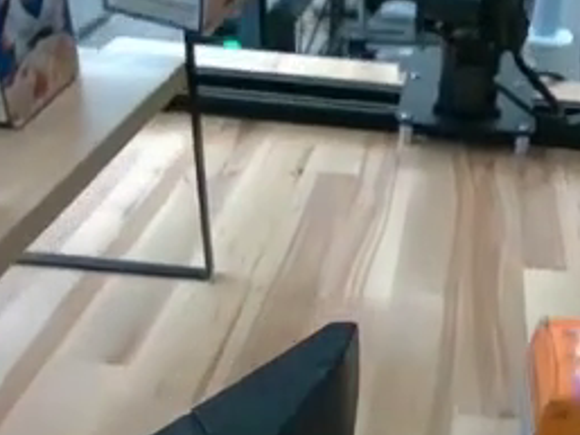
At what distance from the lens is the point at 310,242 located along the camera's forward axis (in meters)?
0.533

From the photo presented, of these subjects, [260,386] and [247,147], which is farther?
[247,147]

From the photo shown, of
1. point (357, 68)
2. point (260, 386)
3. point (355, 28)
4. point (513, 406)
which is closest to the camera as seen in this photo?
point (260, 386)

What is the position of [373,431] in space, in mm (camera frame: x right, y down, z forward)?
(44, 111, 378)

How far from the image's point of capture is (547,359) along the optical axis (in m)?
0.243

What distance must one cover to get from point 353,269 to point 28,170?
0.795 ft

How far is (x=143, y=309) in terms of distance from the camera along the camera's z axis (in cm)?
47.8

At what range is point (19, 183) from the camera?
30.6 cm

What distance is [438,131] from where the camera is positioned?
65.9cm

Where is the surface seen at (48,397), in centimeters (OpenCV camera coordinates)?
(-12.2, 9.5, 41.8)

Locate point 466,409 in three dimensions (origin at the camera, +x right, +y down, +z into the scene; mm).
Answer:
(95, 105, 386)

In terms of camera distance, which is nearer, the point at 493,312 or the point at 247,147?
the point at 493,312

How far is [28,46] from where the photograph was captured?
1.140 ft

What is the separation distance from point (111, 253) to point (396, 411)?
23.7 cm

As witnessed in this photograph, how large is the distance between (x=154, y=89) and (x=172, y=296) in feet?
0.499

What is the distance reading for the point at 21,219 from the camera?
0.936 feet

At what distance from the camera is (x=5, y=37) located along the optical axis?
33.0 centimetres

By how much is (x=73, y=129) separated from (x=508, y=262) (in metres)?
0.299

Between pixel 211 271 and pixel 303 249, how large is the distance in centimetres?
6.6

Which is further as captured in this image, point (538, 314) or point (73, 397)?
point (538, 314)

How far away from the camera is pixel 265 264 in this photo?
513 millimetres

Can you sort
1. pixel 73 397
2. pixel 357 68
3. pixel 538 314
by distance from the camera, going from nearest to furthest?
pixel 73 397
pixel 538 314
pixel 357 68

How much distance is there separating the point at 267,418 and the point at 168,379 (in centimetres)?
36.0
